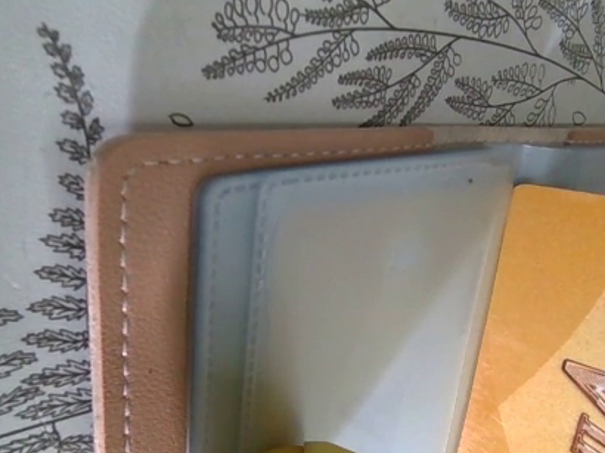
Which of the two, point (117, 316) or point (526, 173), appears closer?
point (117, 316)

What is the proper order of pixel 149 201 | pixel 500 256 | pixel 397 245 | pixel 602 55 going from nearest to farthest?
pixel 149 201
pixel 397 245
pixel 500 256
pixel 602 55

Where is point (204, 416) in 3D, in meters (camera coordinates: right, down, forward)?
(-0.014, 0.026, 0.077)

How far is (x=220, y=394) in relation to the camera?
0.08 m

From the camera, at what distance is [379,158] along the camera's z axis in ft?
0.28

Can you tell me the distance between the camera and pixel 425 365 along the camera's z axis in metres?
0.11

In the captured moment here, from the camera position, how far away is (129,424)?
73mm

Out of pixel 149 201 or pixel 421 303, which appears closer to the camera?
pixel 149 201

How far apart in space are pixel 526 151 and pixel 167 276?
0.257 ft

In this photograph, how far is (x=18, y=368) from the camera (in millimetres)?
69

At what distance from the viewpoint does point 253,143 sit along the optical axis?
0.07 metres

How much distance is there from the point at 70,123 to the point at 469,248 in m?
0.07

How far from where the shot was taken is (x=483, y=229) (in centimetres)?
10.5

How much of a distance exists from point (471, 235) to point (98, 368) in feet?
0.22

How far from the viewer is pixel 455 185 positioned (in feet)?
0.31

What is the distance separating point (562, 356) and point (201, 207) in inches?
3.37

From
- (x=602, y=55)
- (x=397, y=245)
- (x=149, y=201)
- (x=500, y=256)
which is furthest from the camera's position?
(x=602, y=55)

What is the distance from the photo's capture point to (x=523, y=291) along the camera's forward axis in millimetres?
115

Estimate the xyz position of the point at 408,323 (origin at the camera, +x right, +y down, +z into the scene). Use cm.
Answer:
(1.8, 1.7, 9.9)

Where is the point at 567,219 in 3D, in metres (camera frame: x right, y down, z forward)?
(0.050, -0.001, 0.110)

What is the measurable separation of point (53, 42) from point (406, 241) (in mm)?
57

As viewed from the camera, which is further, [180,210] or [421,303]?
[421,303]
